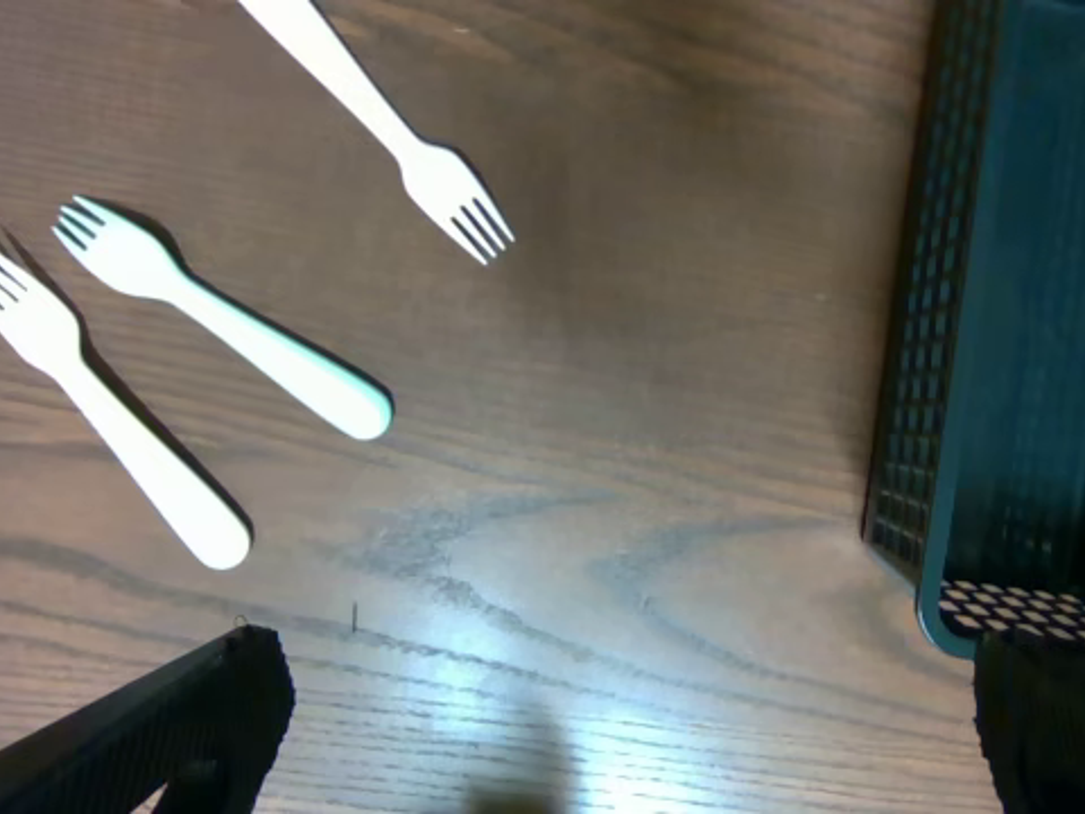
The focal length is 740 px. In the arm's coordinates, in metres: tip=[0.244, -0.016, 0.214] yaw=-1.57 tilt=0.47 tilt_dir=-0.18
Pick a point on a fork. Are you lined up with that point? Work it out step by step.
Fork: at (30, 315)
Going straight down, the gripper lands at: (569, 490)
Offset right in the picture: about -0.223 m
Offset up in the picture: about 0.070 m
Picture right, in the arm's axes = (cos(yaw), sin(yaw)) = (cos(-1.57), sin(-1.57)) = (0.001, -1.000)
Picture up, in the arm's axes = (-sin(yaw), cos(yaw)) = (1.000, 0.001)
Move = offset right * picture right + offset up * picture up = -0.223 * (0.001, -1.000) + 0.070 * (1.000, 0.001) = (0.070, 0.223) m
New position = tip + move = (0.244, -0.016) + (0.070, 0.223) = (0.314, 0.207) m
Length of the move = sqrt(0.070^2 + 0.223^2) = 0.234 m
Lined up (within 0.02 m)? 0.234 >= 0.02, so no
